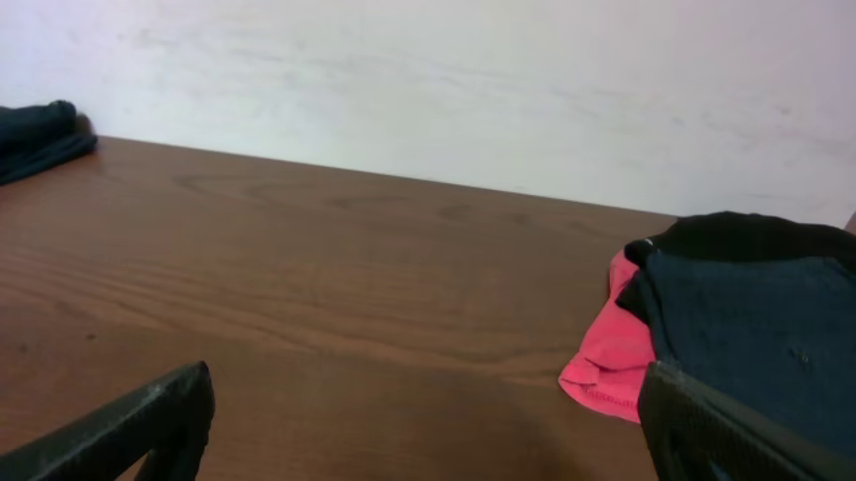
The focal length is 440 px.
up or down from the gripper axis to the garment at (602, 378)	down
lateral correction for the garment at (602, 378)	right
